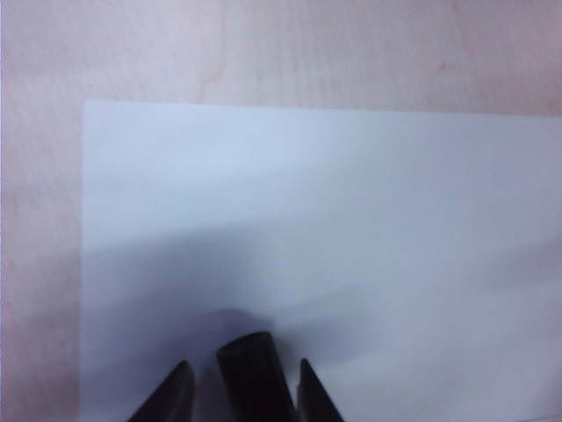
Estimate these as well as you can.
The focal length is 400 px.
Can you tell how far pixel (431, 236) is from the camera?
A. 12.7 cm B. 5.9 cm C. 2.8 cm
A
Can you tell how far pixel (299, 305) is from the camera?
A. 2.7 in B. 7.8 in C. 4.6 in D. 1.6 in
C
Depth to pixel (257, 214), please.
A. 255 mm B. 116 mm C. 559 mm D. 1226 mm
B
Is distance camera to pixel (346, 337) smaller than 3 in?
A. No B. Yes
A
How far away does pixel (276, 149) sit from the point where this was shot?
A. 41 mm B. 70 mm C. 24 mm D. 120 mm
D
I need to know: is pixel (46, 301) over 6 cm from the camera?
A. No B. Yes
B
